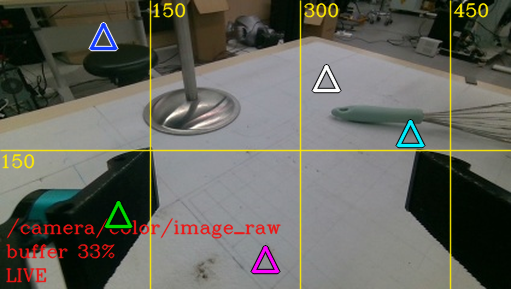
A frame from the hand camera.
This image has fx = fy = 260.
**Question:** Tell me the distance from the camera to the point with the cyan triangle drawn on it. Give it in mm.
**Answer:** Roughly 382 mm

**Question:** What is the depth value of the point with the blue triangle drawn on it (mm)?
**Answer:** Roughly 1708 mm

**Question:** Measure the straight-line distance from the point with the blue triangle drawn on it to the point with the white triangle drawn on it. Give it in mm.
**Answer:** Roughly 1744 mm

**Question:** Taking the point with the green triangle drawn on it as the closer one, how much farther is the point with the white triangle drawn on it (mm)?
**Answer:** Roughly 459 mm

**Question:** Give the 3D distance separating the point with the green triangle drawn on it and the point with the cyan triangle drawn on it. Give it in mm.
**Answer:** Roughly 410 mm

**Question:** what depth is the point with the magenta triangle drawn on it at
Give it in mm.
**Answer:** Roughly 221 mm

